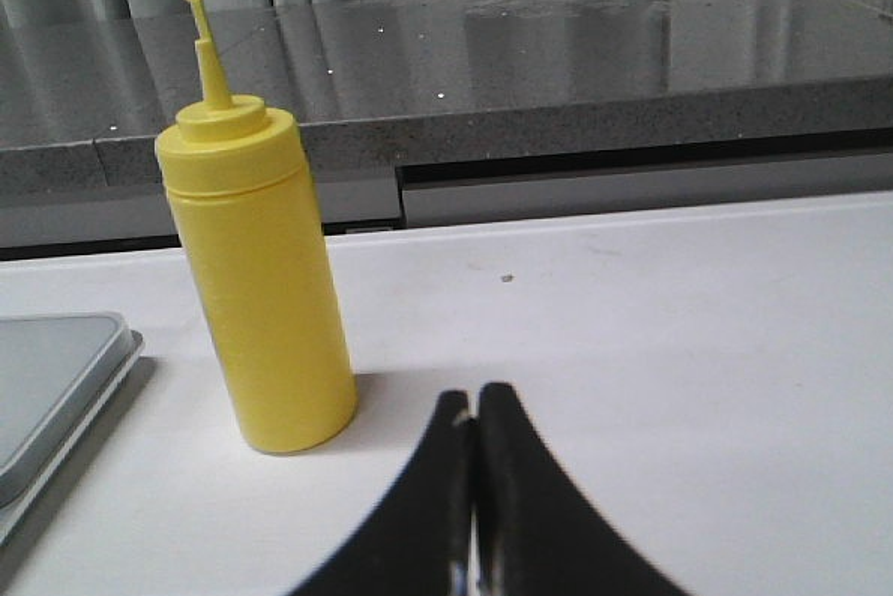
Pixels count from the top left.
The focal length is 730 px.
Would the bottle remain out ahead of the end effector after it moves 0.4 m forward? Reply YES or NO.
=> NO
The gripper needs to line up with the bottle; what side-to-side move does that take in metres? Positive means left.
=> 0.101
